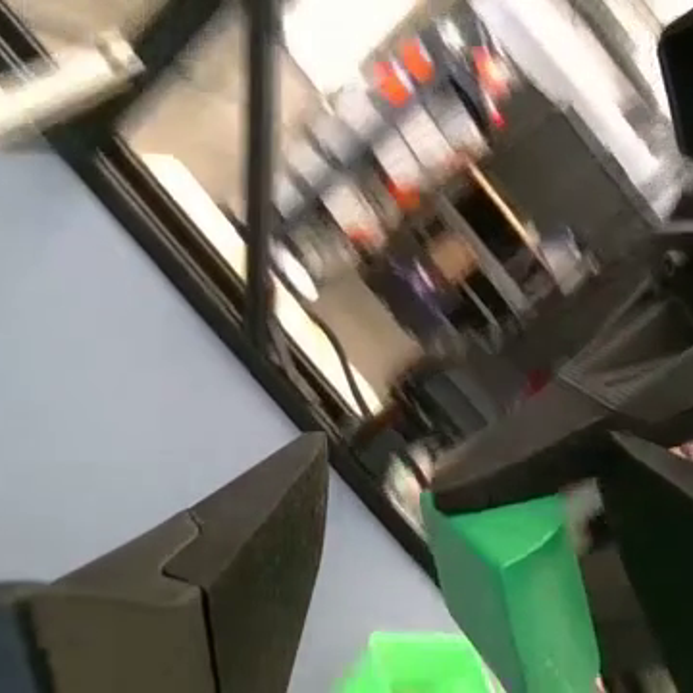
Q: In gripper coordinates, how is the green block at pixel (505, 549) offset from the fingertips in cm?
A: 0.6 cm to the right, 1.4 cm down and 0.9 cm back to get there.
